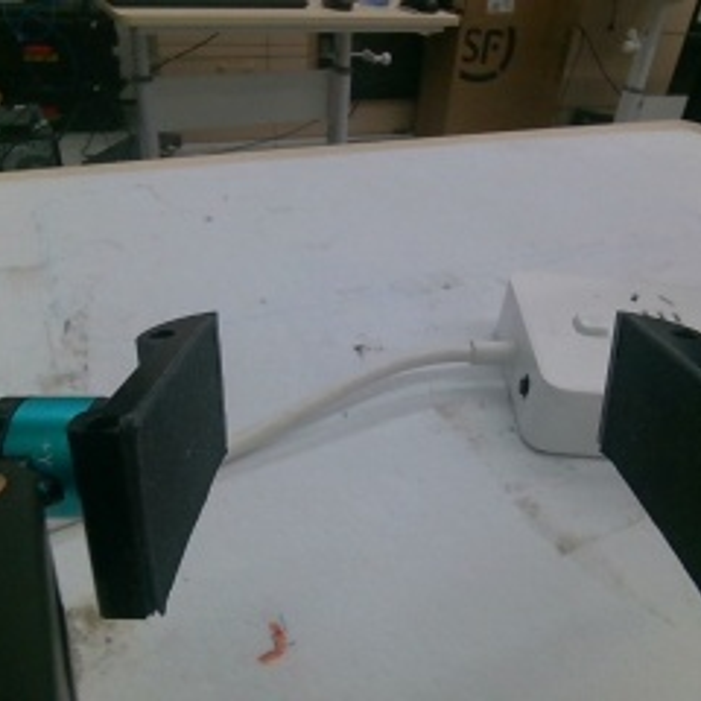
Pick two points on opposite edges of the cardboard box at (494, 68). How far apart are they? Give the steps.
Physical size ≈ 56.8 cm
Endpoints: (424, 68), (562, 68)
Size in the image = 562 - 424 = 138 px
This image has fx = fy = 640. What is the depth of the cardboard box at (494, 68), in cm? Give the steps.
Distance = focal length × physical size / size in the image = 640 × 56.8 / 138 = 263.4 cm
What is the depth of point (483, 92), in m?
2.546
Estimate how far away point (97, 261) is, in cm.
32.7
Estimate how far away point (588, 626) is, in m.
0.175
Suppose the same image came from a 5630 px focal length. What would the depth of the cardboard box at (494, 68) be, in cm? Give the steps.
Distance = focal length × physical size / size in the image = 5630 × 56.8 / 138 = 2317.3 cm
